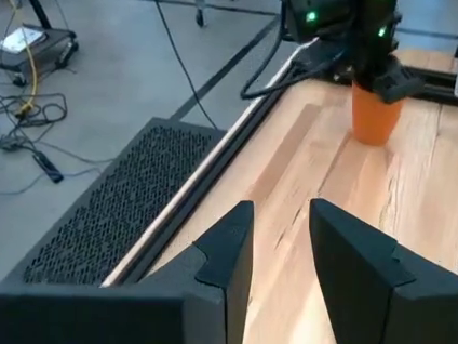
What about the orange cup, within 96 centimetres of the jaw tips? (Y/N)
Y

